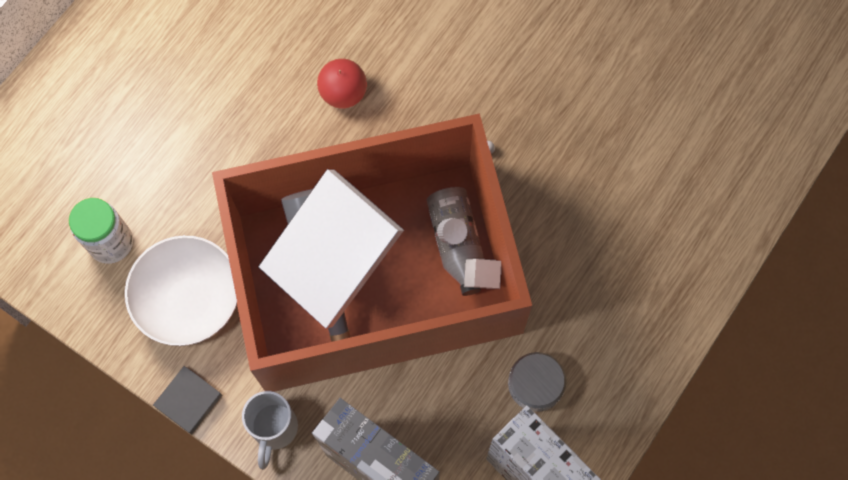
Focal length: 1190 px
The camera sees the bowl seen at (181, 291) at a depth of 1.84 m.
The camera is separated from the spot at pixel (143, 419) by 2.48 m.
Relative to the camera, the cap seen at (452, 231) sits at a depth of 1.76 m.
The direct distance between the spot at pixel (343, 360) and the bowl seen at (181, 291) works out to 0.31 m.
